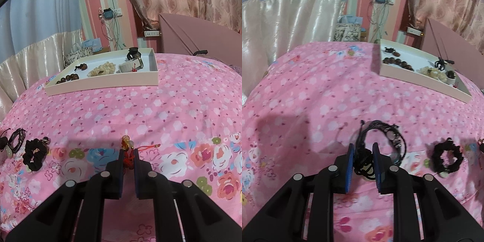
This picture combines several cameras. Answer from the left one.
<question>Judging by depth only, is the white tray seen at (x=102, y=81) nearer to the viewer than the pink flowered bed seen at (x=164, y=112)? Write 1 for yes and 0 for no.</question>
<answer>0</answer>
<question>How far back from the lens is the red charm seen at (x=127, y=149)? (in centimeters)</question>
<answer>Roughly 11.7 centimeters.</answer>
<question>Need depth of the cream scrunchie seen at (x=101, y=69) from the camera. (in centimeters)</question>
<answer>About 29.1 centimeters.</answer>
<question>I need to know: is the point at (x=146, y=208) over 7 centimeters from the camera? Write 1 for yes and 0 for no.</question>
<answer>1</answer>
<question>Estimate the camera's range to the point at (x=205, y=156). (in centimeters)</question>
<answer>It's about 10.9 centimeters away.</answer>
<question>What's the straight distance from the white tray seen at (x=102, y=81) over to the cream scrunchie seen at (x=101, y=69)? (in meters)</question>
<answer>That's roughly 0.067 meters.</answer>
